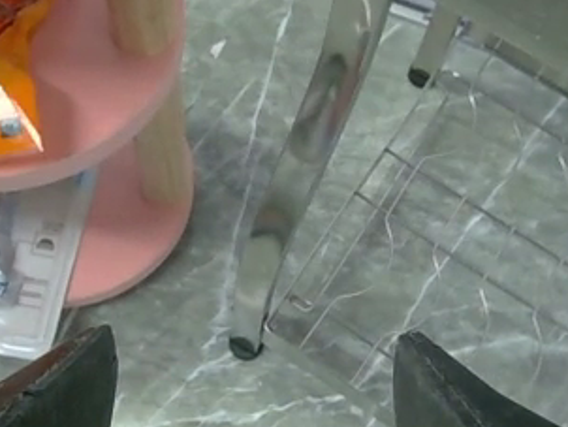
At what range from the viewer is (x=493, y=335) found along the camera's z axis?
1.682 feet

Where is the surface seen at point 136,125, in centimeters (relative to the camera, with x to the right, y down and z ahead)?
(-6.8, -4.1, 34.4)

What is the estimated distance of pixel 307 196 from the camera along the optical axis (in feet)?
1.117

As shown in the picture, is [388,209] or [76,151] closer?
[76,151]

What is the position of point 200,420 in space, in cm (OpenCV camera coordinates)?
(-5.4, 13.3, 47.0)

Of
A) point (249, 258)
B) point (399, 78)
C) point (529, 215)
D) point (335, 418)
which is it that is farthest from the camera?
point (399, 78)

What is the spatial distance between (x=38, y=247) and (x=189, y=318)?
0.109m

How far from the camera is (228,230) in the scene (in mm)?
531

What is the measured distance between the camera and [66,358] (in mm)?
120

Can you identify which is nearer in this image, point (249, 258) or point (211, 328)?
point (249, 258)

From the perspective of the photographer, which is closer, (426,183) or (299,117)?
(299,117)

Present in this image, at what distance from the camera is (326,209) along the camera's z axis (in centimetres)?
54.4

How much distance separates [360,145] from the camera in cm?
57.1

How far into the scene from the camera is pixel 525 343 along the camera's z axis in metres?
0.512

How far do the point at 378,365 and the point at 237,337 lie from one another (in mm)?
97

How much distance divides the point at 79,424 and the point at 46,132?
0.758ft

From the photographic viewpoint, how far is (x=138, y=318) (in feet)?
1.626

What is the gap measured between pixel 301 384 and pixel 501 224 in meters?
0.194

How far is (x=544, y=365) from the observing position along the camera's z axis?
50.6cm

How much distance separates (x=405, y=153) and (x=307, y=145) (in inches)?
10.48

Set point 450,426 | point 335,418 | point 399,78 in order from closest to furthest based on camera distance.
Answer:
point 450,426 → point 335,418 → point 399,78

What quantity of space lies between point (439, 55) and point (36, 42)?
32.3cm

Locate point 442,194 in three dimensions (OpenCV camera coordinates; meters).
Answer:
(0.119, -0.014, 0.558)
